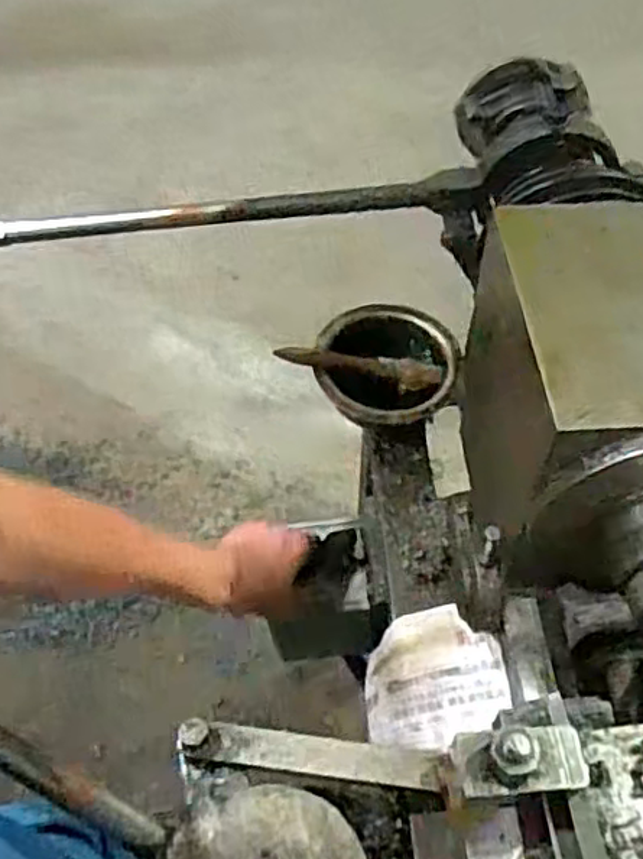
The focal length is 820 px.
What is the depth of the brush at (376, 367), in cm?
74.6
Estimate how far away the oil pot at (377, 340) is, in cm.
75.6
